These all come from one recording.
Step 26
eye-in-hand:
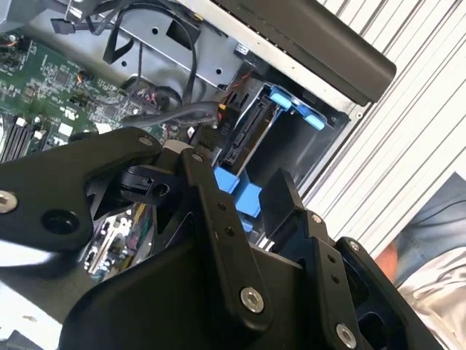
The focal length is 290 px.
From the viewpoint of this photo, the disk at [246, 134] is 22.4 cm away.
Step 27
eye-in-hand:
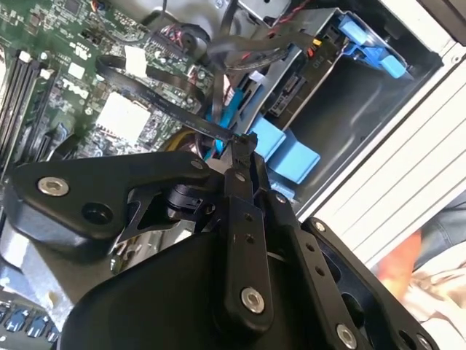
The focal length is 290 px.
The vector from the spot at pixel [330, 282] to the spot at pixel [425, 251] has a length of 74.7 cm.
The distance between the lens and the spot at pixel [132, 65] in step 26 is 32.6 cm.
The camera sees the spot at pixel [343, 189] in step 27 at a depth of 40.2 cm.
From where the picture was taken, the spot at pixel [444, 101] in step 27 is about 34.8 cm away.
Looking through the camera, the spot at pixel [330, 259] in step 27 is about 10.6 cm away.
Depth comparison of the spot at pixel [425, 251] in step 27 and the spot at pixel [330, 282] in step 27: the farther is the spot at pixel [425, 251] in step 27.
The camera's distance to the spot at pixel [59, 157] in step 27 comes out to 26.9 cm.
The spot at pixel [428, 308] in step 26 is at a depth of 65.1 cm.
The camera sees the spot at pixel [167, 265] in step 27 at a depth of 7.1 cm.
